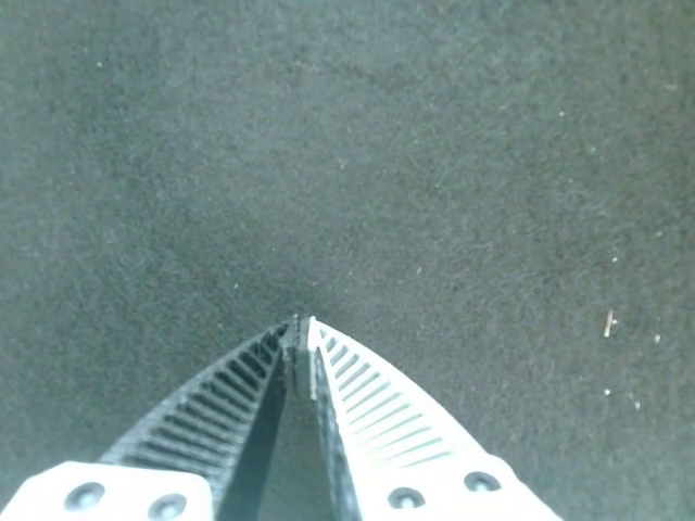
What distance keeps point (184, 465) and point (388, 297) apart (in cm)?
10.0

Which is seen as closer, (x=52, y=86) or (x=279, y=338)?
(x=279, y=338)

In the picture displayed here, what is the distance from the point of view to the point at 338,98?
173 millimetres

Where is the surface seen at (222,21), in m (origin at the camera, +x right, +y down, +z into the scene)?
(-0.045, -0.086, 0.175)

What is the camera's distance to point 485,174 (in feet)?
0.56

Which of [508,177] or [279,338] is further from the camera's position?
[508,177]

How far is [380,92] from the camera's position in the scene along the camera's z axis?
0.564 ft

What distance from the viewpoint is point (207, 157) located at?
17.7 centimetres

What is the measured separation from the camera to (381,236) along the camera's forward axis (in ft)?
0.57

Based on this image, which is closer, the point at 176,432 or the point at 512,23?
the point at 176,432

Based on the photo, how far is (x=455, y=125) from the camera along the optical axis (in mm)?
170

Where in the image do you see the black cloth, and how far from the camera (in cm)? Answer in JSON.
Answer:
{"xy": [433, 163], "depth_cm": 17.1}

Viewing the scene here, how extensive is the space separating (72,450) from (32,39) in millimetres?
154

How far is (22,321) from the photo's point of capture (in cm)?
18.2

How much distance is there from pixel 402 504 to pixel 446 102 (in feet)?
0.44

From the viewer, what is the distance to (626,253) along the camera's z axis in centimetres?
16.4

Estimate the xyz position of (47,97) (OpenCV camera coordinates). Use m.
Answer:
(-0.112, -0.062, 0.183)

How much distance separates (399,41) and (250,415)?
13.3 centimetres
